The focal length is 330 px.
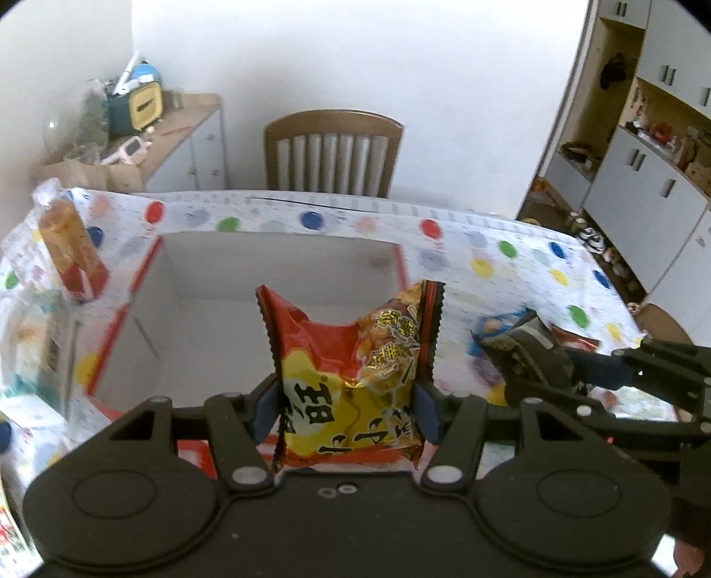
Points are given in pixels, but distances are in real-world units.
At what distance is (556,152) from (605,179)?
719 mm

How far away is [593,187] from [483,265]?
2.39 metres

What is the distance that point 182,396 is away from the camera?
1.042 feet

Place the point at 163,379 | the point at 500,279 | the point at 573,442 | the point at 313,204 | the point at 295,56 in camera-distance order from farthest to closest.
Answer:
the point at 295,56 → the point at 313,204 → the point at 500,279 → the point at 163,379 → the point at 573,442

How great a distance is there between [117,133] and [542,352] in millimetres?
1042

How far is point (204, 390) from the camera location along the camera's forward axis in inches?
12.90

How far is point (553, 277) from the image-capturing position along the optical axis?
52.7cm

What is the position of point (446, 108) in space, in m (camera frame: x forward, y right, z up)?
(1.008, 0.349, 0.699)

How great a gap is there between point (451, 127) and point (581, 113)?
2220 millimetres

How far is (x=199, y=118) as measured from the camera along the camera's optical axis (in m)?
0.84

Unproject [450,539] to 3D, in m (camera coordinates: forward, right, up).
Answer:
(0.043, 0.017, -0.039)

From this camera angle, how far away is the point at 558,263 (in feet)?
1.83

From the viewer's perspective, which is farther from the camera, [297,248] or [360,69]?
[360,69]

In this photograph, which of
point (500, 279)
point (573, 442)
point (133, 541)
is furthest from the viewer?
point (500, 279)

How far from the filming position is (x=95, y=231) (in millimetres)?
449

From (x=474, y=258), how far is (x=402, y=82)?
794 millimetres

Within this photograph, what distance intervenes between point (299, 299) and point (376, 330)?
273mm

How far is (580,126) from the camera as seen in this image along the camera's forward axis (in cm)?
214.7

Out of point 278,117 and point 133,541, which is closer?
point 133,541

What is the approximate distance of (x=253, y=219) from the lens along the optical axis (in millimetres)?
528

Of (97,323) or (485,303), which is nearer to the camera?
(97,323)

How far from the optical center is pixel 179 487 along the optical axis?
52 mm

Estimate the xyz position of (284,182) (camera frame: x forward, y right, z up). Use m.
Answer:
(1.012, -0.209, 0.388)
